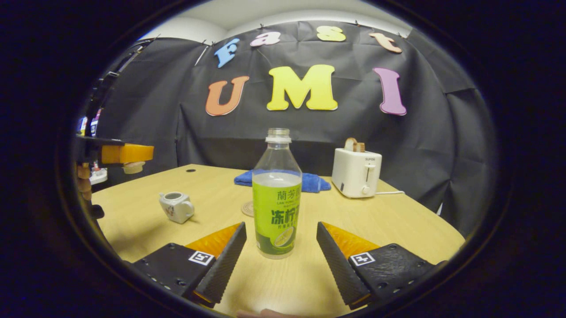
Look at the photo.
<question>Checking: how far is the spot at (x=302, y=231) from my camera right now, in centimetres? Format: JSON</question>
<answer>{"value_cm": 25.5}</answer>
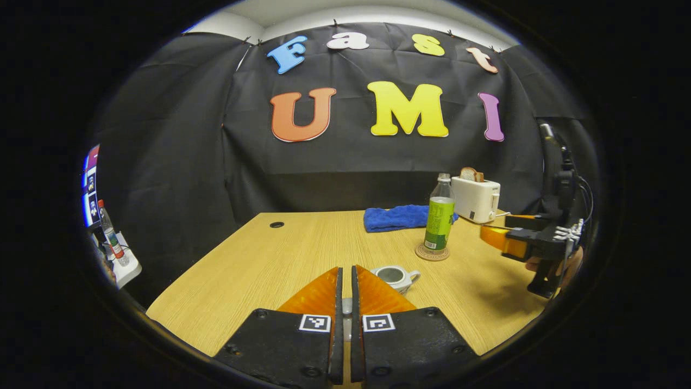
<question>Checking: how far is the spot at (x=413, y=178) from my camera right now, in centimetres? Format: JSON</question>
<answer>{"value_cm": 68.5}</answer>
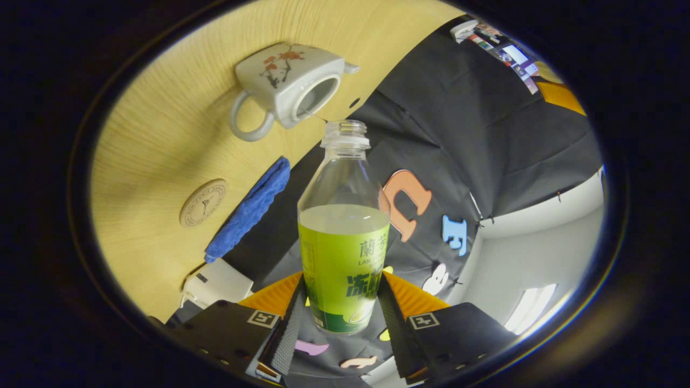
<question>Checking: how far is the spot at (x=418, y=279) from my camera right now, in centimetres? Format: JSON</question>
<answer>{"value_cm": 83.8}</answer>
